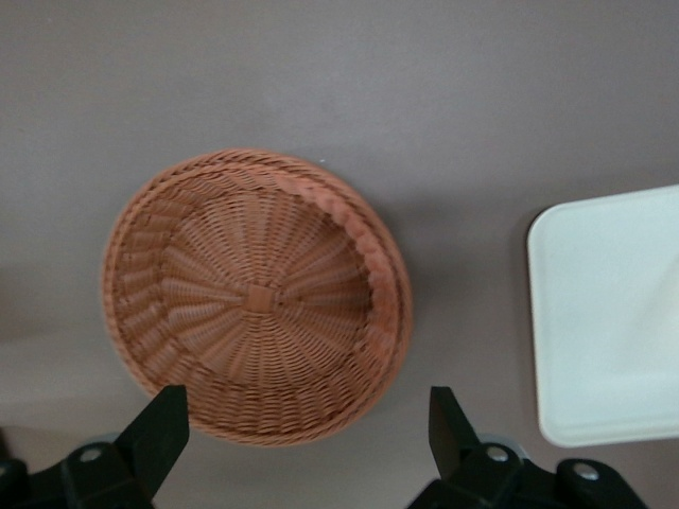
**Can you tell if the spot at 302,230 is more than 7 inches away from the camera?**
Yes.

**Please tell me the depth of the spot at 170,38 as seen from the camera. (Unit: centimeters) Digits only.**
37.7

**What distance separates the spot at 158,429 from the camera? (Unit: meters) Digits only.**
0.124

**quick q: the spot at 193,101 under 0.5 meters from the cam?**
Yes.

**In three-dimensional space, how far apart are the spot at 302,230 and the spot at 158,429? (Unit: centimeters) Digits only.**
28.6

